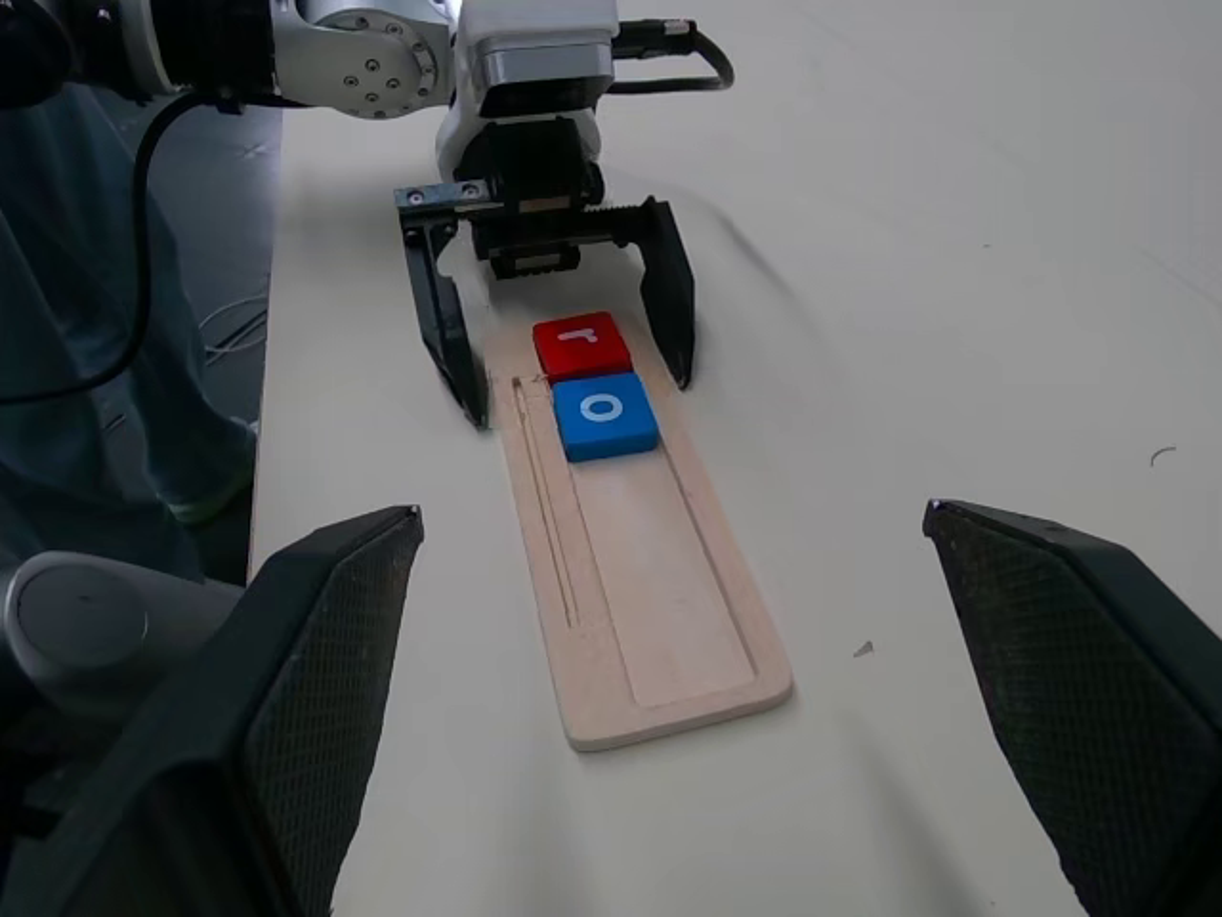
Measured from the camera, the red tile is 27 centimetres away.
Going straight from the long pale wooden tray seen at (659, 635) to the blue block seen at (604, 415) covers 8 centimetres.
The estimated width of the red tile is 3 centimetres.
Checking the blue block against the long pale wooden tray, the one with less depth is the long pale wooden tray.
